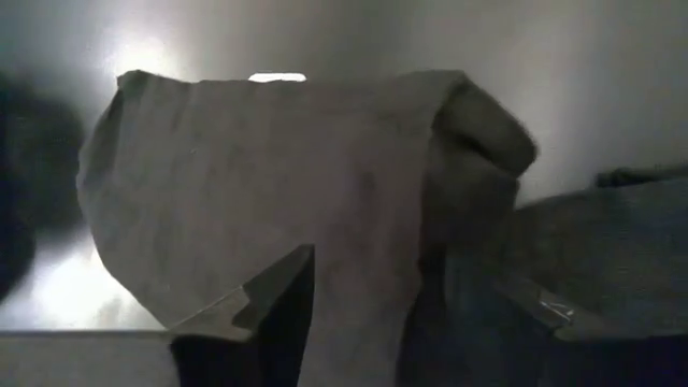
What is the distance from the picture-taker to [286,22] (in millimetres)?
170

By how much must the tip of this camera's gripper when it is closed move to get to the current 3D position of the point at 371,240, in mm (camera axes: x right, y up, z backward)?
(-2, 5, -2)

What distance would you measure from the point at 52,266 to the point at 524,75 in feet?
0.992

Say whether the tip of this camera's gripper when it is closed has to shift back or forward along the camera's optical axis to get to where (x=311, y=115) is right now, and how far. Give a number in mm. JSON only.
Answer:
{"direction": "forward", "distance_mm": 24}

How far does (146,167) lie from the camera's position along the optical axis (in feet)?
0.579

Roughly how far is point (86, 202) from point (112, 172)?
0.075 feet

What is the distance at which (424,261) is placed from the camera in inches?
4.16

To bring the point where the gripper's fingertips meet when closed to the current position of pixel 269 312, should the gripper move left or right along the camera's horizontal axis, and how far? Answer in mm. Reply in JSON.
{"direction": "left", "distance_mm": 24}

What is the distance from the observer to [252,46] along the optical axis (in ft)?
0.580

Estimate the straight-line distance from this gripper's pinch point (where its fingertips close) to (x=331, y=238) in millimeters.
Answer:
18

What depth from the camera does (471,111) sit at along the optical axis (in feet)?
0.370

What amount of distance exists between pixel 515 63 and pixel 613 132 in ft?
0.144

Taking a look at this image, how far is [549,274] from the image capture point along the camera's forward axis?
4.34 inches

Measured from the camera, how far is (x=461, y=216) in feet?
0.354

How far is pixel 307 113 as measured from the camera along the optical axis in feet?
0.442

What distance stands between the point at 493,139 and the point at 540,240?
3.6cm

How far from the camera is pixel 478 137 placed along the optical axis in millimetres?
113

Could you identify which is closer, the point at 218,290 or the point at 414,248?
the point at 414,248

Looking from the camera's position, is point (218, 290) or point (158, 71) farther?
point (158, 71)

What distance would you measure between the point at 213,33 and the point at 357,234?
143 millimetres

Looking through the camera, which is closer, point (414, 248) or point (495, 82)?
point (414, 248)

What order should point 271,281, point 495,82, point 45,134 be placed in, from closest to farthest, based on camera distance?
point 271,281 → point 495,82 → point 45,134

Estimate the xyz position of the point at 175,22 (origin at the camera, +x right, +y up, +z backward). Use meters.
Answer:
(-0.096, 0.098, -0.193)

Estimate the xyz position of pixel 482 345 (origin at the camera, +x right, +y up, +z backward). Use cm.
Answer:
(3.1, -3.4, -8.0)

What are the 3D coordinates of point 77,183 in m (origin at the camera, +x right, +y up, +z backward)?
(-0.154, 0.008, -0.197)

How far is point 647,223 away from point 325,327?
106mm

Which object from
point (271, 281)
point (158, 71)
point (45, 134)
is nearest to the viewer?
point (271, 281)
